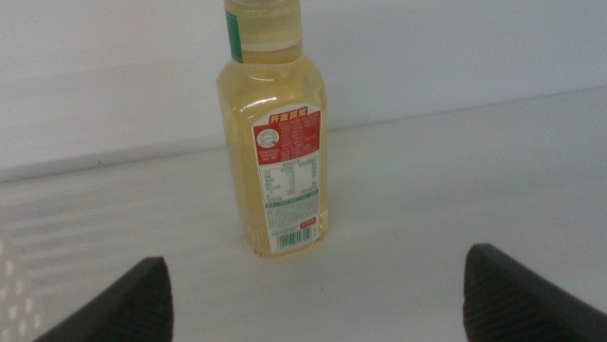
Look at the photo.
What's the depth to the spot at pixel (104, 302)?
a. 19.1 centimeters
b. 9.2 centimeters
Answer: b
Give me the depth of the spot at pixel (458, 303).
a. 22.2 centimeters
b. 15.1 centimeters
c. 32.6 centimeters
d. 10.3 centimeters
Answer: c
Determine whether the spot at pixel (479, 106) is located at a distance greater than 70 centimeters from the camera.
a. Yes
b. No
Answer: b
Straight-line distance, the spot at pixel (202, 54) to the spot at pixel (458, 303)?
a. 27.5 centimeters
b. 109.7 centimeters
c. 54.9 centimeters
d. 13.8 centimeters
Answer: a
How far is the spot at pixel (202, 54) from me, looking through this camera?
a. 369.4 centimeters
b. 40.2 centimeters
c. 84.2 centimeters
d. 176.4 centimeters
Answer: b
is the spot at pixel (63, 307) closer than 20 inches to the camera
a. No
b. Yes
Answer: b
